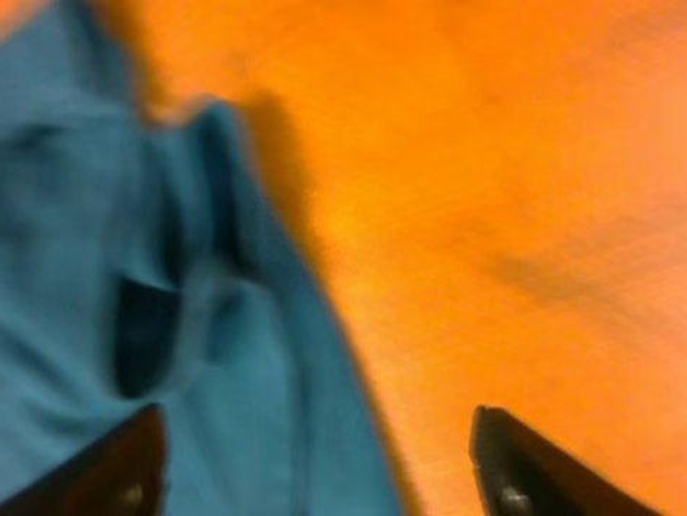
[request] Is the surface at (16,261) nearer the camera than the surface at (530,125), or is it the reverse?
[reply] surface at (530,125)
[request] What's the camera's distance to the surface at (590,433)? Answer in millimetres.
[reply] 171
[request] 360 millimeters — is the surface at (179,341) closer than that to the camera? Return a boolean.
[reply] true
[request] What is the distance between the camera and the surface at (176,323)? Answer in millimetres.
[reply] 196
